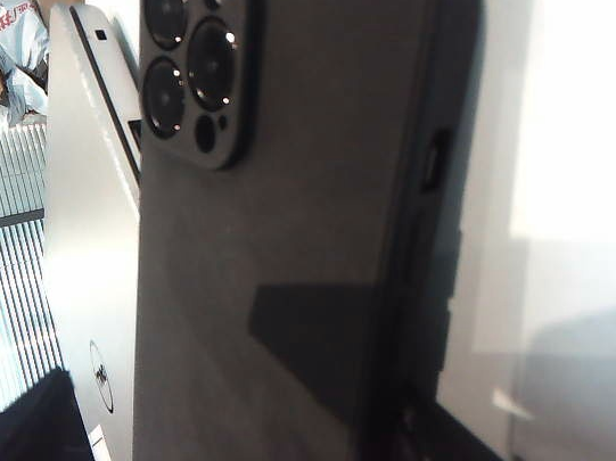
Only counting the approach direction, the phone near (x=308, y=42) is forward of the fingertip plane by 0.016 m.
The lateral move that lines the hand up with the phone near (x=308, y=42) is 0.013 m right.
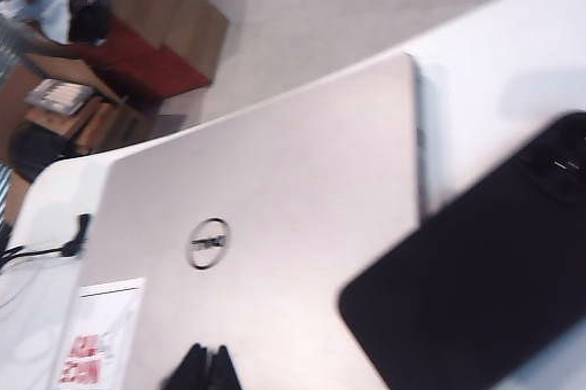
Only counting the approach direction, the laptop is forward of the fingertip plane by 0.237 m.
The lateral move that lines the hand up with the dark phone is 0.127 m right.
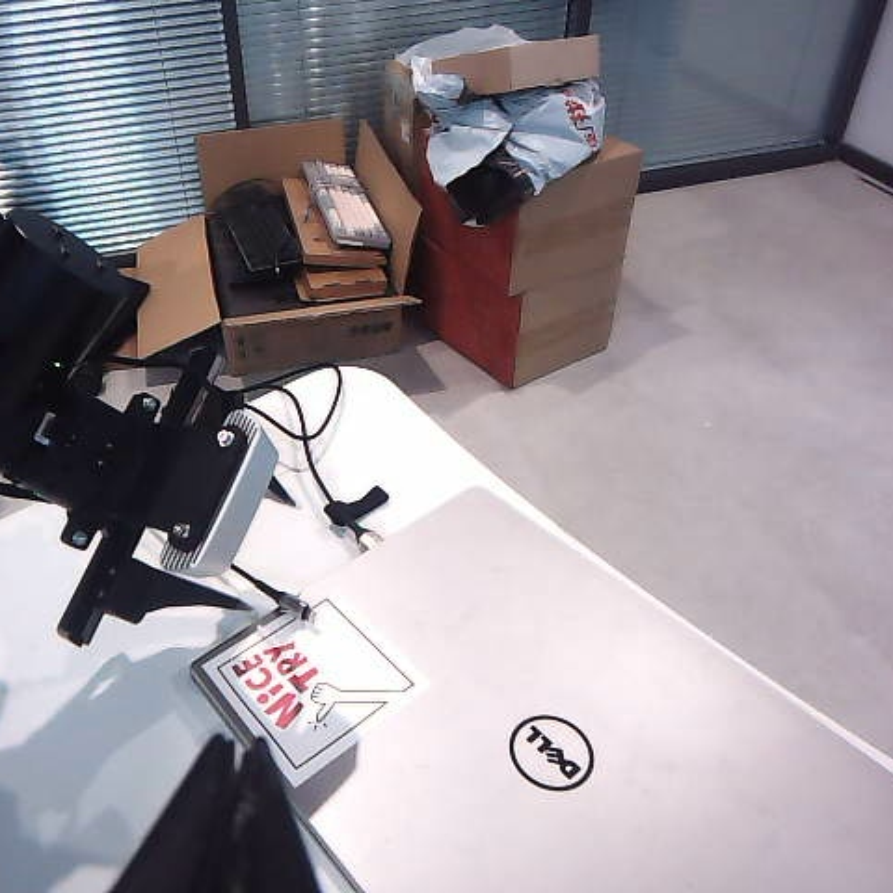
Only counting the approach direction, the laptop is forward of the fingertip plane by 0.223 m.
The lateral move that lines the hand up with the laptop is 0.125 m right.
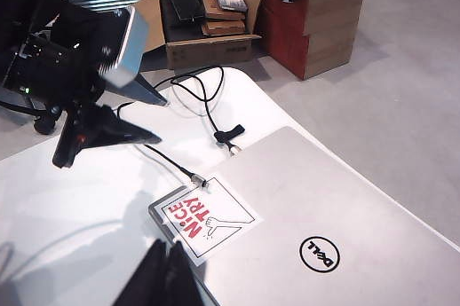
Only counting the approach direction, the laptop is forward of the fingertip plane by 0.220 m.
The lateral move that lines the hand up with the laptop is 0.135 m right.
